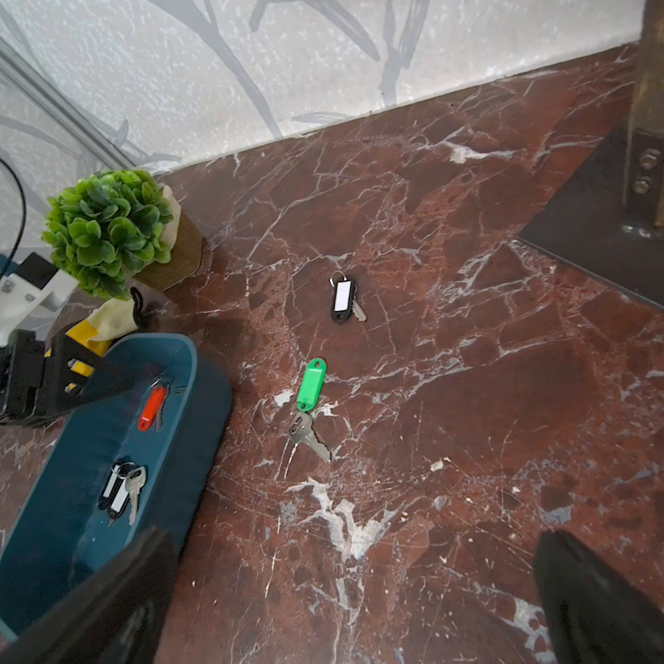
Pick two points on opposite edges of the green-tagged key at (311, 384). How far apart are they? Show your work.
Physical span ≈ 4.8 cm
Edges: (304, 411), (319, 358)
Span in the image = √((319 − 304)² + (411 − 358)²) = 55 px
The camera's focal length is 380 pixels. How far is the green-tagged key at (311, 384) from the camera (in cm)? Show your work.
Depth = focal length × physical span ÷ span in the image = 380 × 4.8 ÷ 55 = 33.2 cm
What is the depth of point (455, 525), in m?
0.249
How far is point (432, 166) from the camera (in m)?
0.409
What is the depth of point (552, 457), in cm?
24.2
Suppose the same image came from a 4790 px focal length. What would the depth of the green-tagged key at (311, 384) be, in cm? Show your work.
Depth = focal length × physical span ÷ span in the image = 4790 × 4.8 ÷ 55 = 418.0 cm
